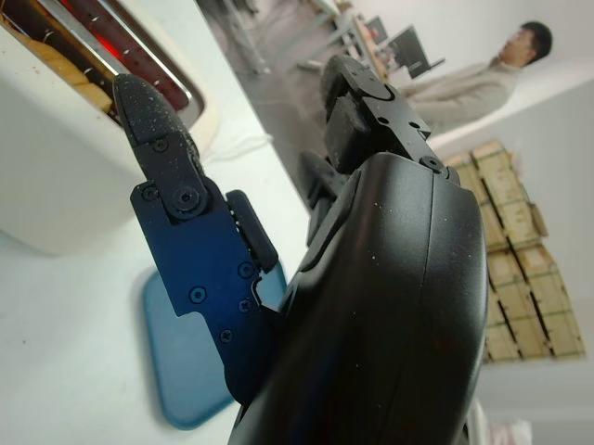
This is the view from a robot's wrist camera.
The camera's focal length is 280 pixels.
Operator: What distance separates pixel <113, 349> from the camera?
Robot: 249 millimeters
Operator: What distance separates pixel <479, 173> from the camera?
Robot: 2441 millimeters
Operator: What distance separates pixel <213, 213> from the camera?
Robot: 74 millimeters
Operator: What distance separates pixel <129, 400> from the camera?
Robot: 243 millimeters
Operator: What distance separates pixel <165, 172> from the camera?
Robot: 75 millimeters
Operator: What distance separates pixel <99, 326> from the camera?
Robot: 246 millimeters
